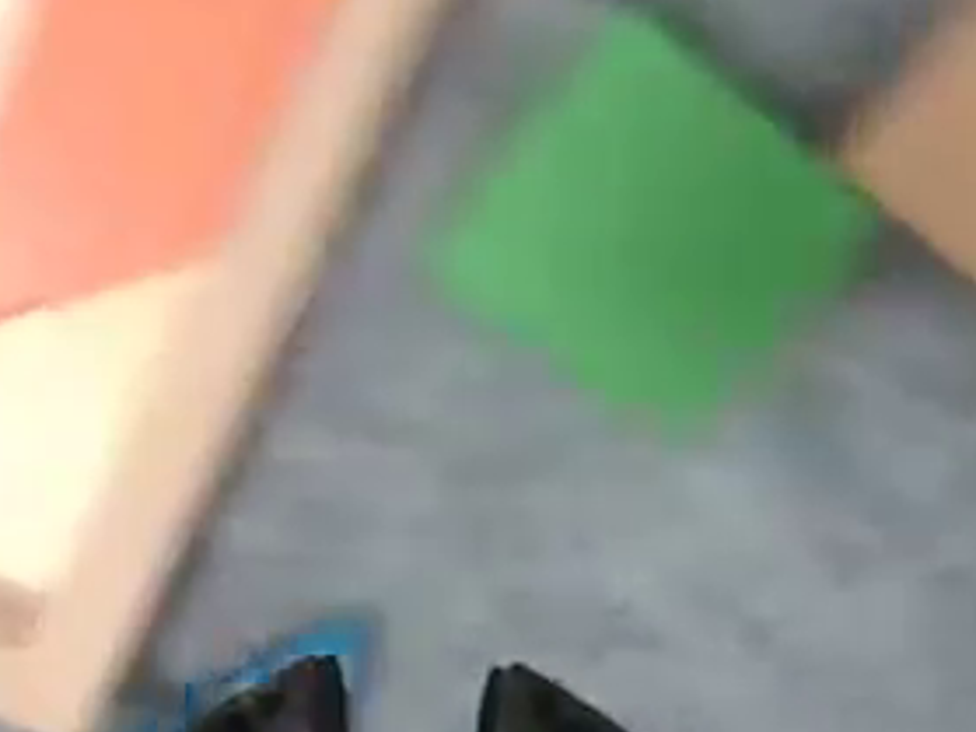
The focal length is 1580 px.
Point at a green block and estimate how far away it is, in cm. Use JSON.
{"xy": [652, 229], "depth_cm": 16.7}
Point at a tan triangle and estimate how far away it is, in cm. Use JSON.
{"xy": [970, 152], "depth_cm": 16.5}
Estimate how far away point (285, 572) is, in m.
0.190
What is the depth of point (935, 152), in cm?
16.5
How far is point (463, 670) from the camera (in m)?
0.194
